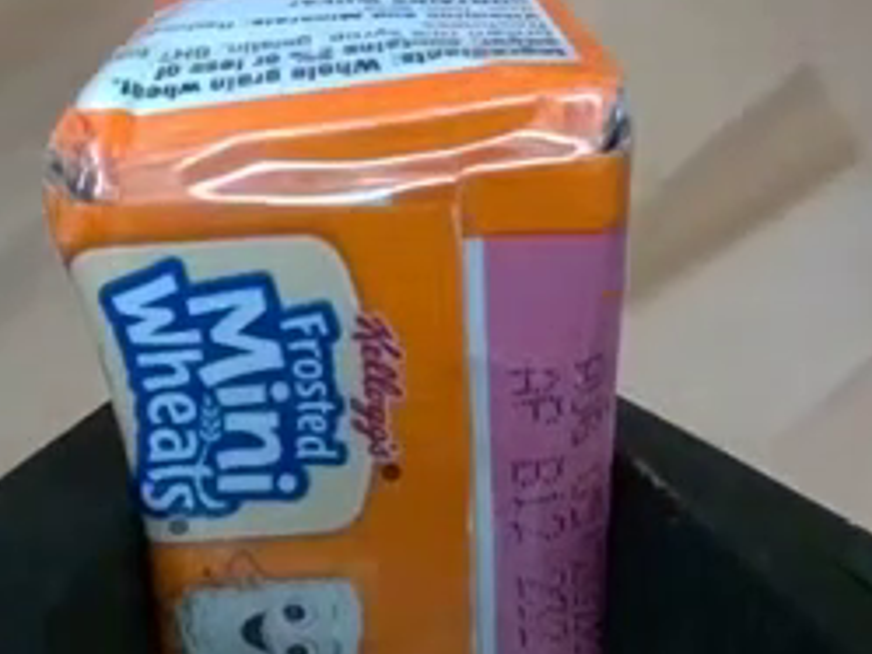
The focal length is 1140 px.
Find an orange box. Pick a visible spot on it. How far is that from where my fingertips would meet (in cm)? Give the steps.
Where the fingertips would meet: pixel (379, 435), depth ≈ 11.0 cm
Orange box: pixel (337, 299), depth ≈ 7.6 cm
Forward = object depth − fingertip depth = 7.6 − 11.0 = -3.4 cm
Right of the fingertips ≈ -0.6 cm
Down from the fingertips ≈ -1.5 cm
Straight-line distance = √(forward² + right² + down²) = √((-3.4)² + (-0.6)² + (-1.5)²) = 3.8 cm
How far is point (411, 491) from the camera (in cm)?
8.1
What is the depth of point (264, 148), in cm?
7.5
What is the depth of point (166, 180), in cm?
7.5
